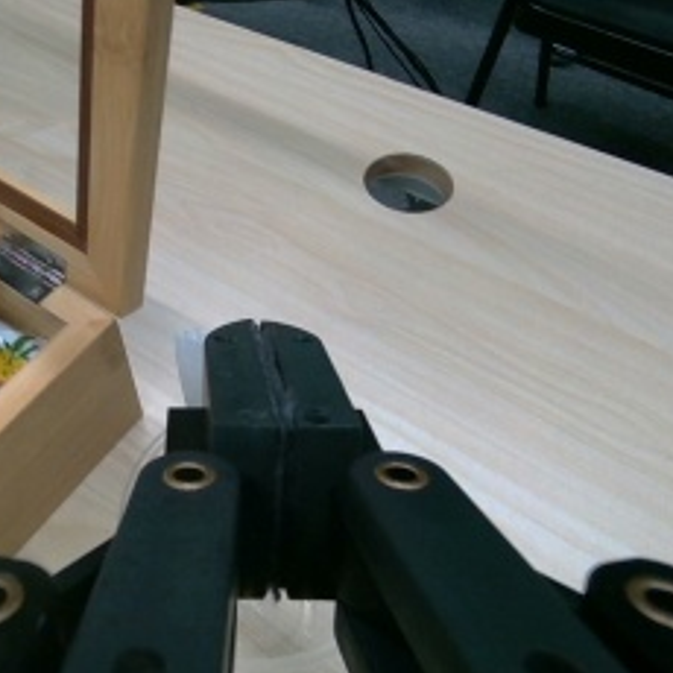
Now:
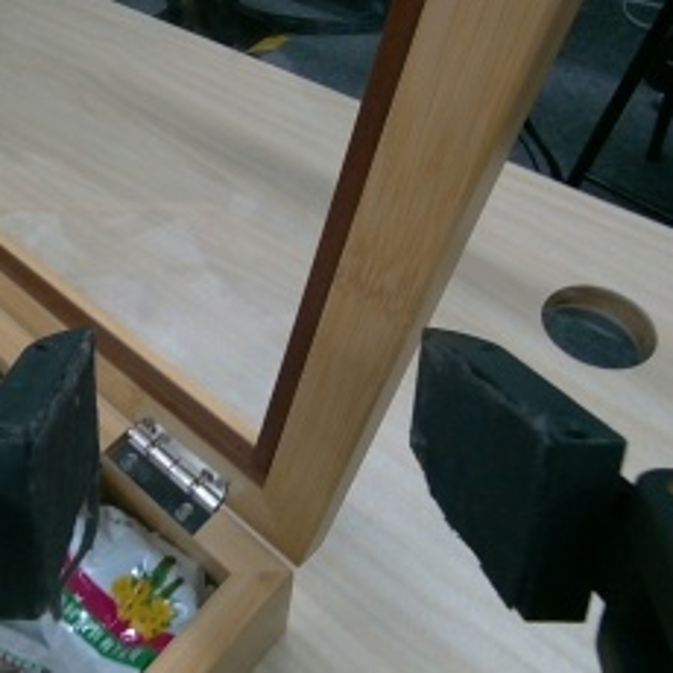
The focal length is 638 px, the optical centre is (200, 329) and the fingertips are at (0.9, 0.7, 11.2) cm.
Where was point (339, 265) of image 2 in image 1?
[94, 36]
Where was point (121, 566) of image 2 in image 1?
out of view
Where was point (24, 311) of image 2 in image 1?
out of view
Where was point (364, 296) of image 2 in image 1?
[111, 54]
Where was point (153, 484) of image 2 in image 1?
[12, 276]
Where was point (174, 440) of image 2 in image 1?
[27, 242]
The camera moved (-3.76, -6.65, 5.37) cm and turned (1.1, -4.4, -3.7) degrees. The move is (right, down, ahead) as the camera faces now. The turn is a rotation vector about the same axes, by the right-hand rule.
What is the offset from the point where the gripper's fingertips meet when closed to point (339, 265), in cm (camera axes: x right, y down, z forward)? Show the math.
In image 1: (94, 36)
Lens distortion: small
With the camera's turn undone = (94, 36) rotated by (-1.1, 4.4, 3.7) degrees = (163, 49)
Parallax in y = 49 - 265 = -216 px
Pixels from centre = 49 - 329 = -280 px
Depth = (focal length * move down - pixels from centre * move ahead) / parallax = (638 * (-6.65) - (-280) * 5.37) / (-216) = (-4242.7 - (-1503.6)) / (-216) = -2739.1 / (-216) = 12.7 cm
Right of the camera = (x - centre x) * depth / focal length = (339 - 200) * 12.7 / 638 = 2.8 cm
Down from the camera = (y - centre y) * depth / focal length = (265 - 329) * 12.7 / 638 = -1.3 cm
From the fingertips = (right, down, depth) - fingertips = (2.8, -1.3, 12.7) - (0.9, 0.7, 11.2) = (1.9, -2.0, 1.5) cm
Between the fingers? no
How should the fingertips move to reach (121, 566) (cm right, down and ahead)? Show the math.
In image 1: out of view, so can't triangulate
Depth ~ 19.1 cm
Right of the camera = (x - centre x) * depth / focal length = (121 - 200) * 19.1 / 638 = -2.4 cm
Down from the camera = (y - centre y) * depth / focal length = (566 - 329) * 19.1 / 638 = 7.1 cm
From the fingertips = (right, down, depth) - fingertips = (-2.4, 7.1, 19.1) - (0.9, 0.7, 11.2) = (-3.3, 6.4, 7.9) cm
Between the fingers? no
